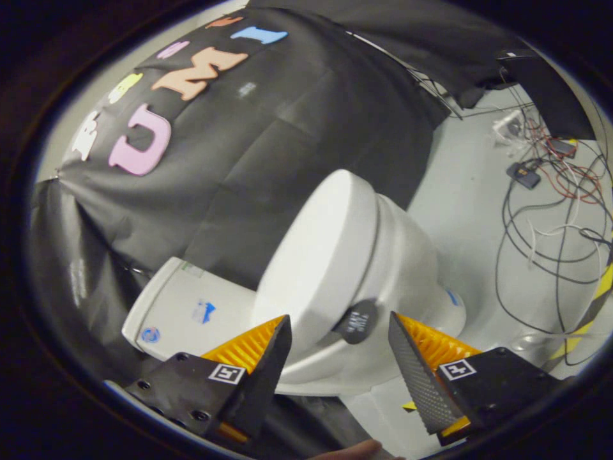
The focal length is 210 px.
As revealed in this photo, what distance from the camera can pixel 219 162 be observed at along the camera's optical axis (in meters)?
0.639

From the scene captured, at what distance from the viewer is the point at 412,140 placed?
71.3cm

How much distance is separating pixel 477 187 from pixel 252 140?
768mm

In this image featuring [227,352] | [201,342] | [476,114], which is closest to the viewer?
[227,352]

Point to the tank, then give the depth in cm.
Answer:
[185,314], 36.6 cm

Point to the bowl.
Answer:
(404,268)

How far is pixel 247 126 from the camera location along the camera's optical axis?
61.4cm

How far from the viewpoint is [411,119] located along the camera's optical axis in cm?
68.8

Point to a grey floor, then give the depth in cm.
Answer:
(472, 210), 48.8 cm

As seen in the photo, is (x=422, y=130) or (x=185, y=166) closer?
(x=185, y=166)

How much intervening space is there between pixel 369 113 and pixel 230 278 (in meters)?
0.893

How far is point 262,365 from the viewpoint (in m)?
0.081

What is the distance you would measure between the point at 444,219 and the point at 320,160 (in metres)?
0.480

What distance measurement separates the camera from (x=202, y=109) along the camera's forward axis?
0.566 meters

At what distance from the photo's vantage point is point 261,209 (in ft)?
2.307

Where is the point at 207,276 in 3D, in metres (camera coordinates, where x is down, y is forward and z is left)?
(0.137, 0.501, 0.269)

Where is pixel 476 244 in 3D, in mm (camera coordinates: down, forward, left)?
(41, 429, -456)

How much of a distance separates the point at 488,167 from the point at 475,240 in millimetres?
320

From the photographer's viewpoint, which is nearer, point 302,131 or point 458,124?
point 302,131

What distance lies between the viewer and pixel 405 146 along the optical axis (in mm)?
712
